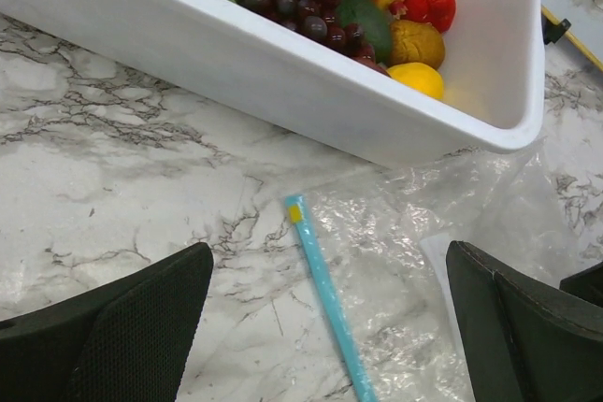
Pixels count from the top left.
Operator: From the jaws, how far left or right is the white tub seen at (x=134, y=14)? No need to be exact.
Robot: 12 centimetres left, more or less.
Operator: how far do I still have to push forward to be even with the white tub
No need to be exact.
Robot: That'd be 15 centimetres.
